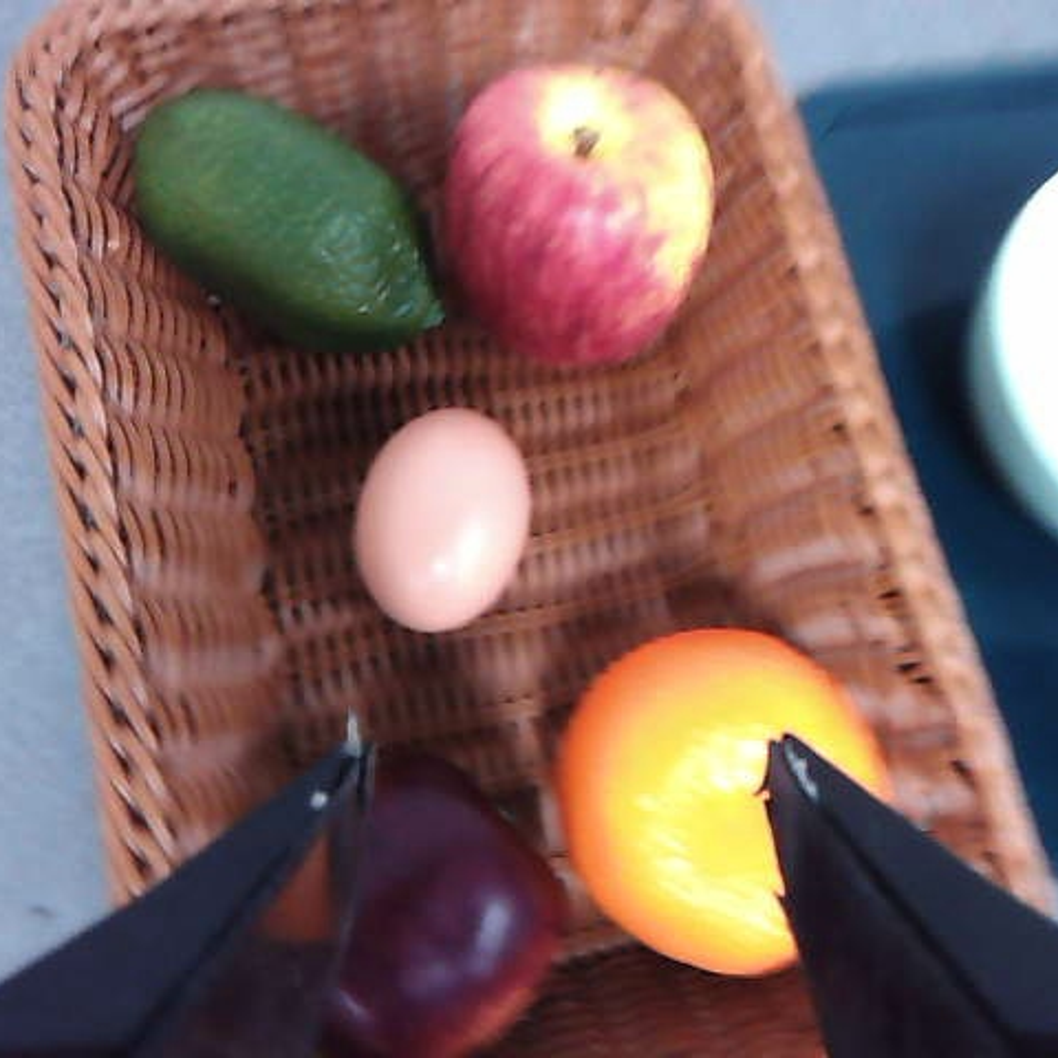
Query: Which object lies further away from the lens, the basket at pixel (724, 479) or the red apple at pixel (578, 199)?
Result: the basket
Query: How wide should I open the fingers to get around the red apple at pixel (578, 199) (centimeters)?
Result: 6.8 centimeters
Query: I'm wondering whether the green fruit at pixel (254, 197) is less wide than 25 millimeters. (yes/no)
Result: no
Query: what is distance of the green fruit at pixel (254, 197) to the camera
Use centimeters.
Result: 24.4 centimeters
